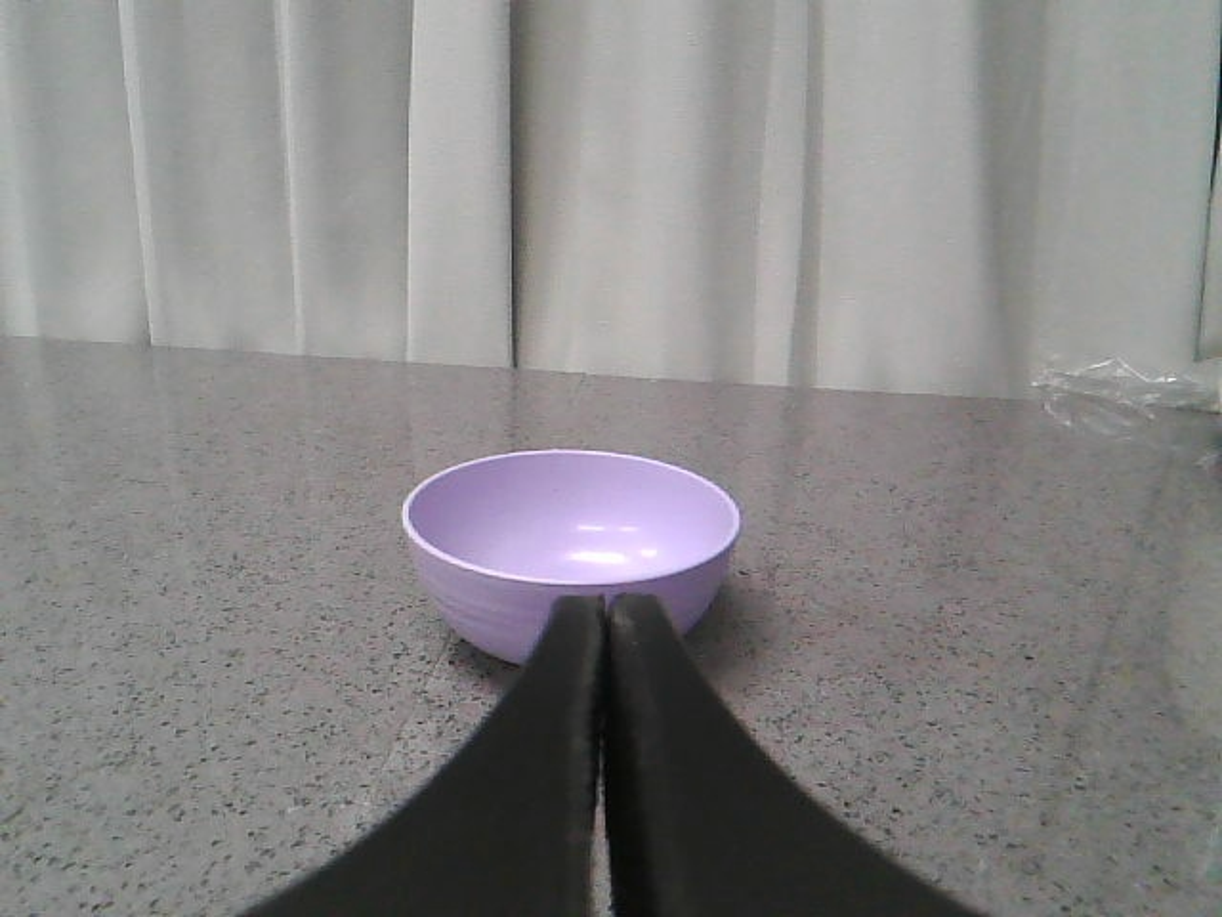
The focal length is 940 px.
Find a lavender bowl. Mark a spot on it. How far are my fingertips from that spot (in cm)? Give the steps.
Where the fingertips would meet: at (608, 664), depth ≈ 12.0 cm
Lavender bowl: at (516, 530), depth ≈ 42.2 cm
Ahead = object depth - fingertip depth = 42.2 - 12.0 = 30.2 cm
Right of the fingertips ≈ -4.1 cm
Down from the fingertips ≈ 1.6 cm
Distance = sqrt(ahead^2 + right^2 + down^2) = sqrt(30.2^2 + (-4.1)^2 + 1.6^2) = 30.5 cm
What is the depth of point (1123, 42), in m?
0.71
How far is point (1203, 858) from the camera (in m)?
0.28
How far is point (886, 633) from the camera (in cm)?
40.3
